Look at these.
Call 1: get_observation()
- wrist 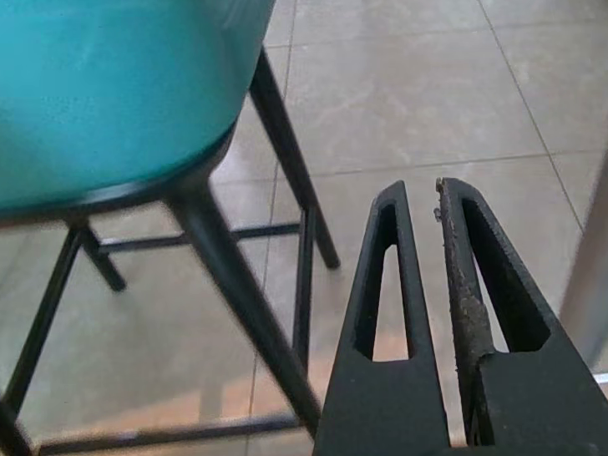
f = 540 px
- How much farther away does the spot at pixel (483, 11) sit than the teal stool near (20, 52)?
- 51.6 in
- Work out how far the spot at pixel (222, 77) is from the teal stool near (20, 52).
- 4.7 in
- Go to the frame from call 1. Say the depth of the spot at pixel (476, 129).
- 47.4 in
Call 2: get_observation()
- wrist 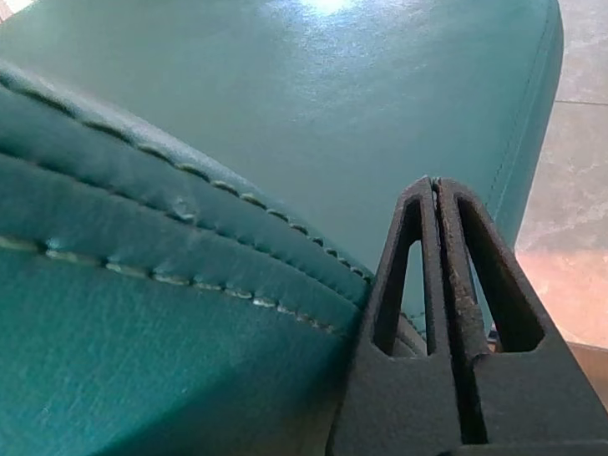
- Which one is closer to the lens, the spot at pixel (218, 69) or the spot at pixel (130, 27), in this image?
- the spot at pixel (218, 69)
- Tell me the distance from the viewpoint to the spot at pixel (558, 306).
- 31.6 in
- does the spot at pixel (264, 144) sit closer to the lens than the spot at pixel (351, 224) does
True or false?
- false
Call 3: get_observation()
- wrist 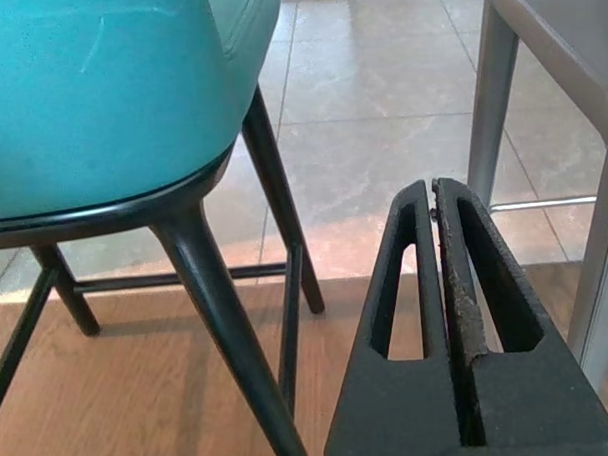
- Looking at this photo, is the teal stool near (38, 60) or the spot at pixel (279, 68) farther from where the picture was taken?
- the spot at pixel (279, 68)
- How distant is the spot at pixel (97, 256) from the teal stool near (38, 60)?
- 37.3 in
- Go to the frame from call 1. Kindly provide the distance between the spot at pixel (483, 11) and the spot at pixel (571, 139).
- 26.0 in
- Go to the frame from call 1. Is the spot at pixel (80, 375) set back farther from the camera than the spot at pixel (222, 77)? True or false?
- true
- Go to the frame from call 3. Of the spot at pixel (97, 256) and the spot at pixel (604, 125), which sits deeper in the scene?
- the spot at pixel (97, 256)
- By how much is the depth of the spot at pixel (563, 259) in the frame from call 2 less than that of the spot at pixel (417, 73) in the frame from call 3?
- 31.2 in
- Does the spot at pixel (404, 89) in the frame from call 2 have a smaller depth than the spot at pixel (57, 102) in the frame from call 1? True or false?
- true
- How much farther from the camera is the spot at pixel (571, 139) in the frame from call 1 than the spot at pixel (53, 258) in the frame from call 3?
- 10.0 in
